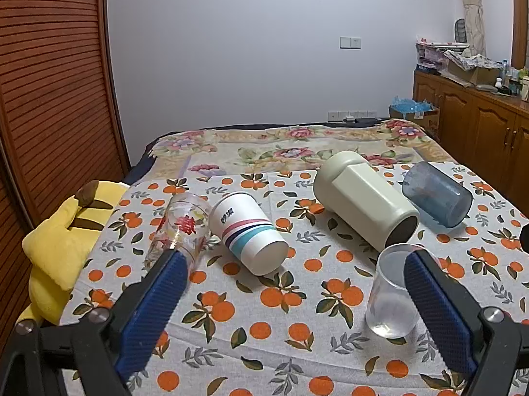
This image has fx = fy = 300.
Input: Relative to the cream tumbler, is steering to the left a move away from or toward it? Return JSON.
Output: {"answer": "away from"}
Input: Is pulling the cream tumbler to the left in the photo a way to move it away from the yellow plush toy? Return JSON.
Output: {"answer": "no"}
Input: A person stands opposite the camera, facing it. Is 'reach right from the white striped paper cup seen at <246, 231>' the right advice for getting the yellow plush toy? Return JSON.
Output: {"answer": "yes"}
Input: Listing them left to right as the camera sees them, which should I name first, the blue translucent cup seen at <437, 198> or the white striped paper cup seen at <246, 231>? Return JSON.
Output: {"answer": "the white striped paper cup"}
